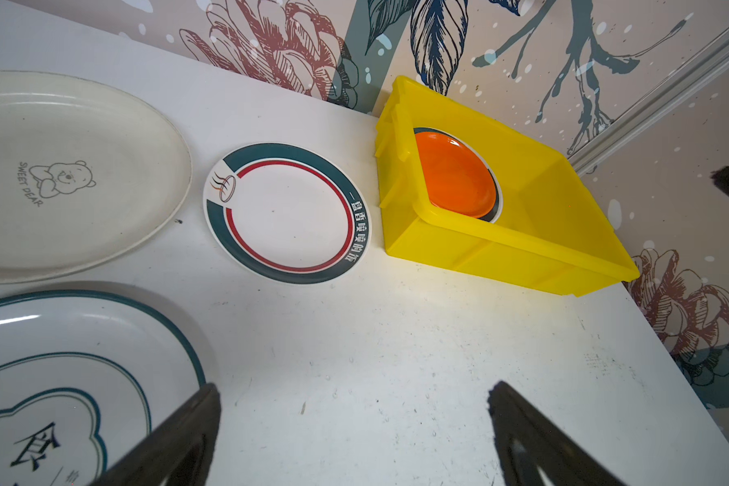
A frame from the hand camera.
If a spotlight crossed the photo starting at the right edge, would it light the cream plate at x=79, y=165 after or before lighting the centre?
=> after
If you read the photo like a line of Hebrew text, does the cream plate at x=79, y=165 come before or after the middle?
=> after
